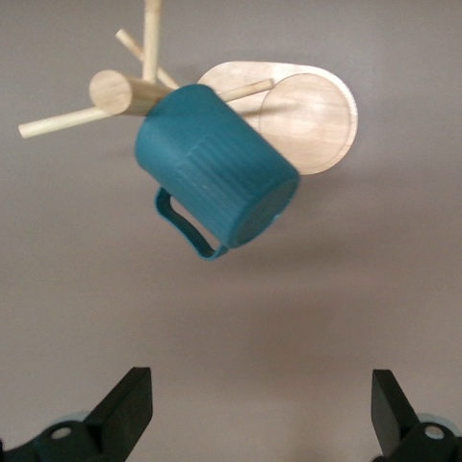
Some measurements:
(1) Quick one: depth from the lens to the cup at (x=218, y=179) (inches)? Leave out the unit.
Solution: 9.3
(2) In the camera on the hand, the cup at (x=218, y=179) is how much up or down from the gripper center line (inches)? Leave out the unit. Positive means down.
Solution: -3.6
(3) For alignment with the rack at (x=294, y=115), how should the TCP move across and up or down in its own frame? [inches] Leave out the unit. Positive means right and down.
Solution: [0.7, -7.5]
